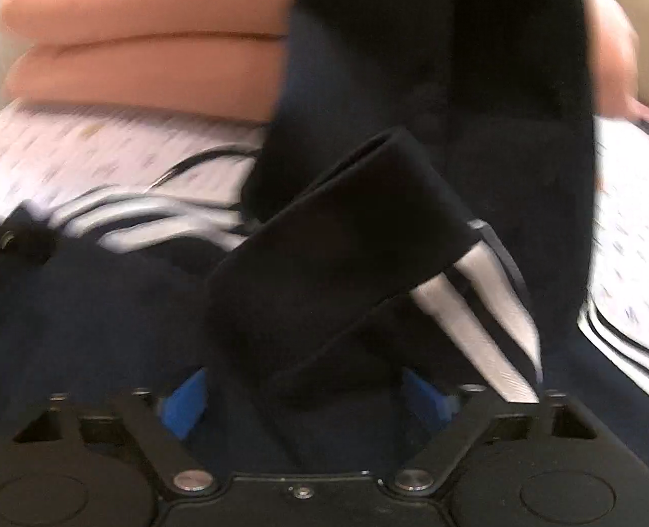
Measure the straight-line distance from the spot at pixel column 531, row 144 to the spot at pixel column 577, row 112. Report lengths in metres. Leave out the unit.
0.036
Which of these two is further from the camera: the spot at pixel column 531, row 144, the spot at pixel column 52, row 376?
spot at pixel column 531, row 144
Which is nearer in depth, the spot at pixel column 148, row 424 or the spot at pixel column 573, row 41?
spot at pixel column 148, row 424
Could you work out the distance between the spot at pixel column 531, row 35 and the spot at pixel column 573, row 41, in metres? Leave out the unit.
0.026
